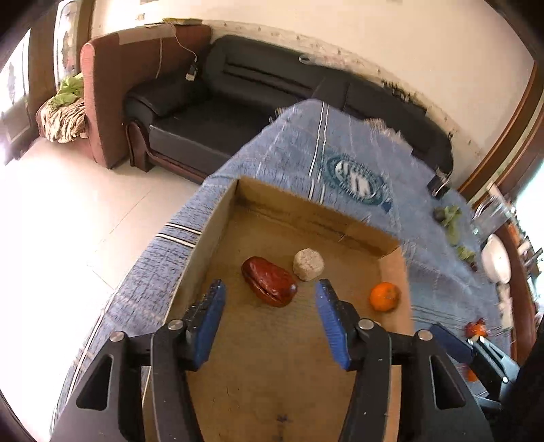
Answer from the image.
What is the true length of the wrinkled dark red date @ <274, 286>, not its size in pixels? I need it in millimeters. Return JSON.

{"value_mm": 49}

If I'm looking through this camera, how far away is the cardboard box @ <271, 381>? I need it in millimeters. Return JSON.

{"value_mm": 133}

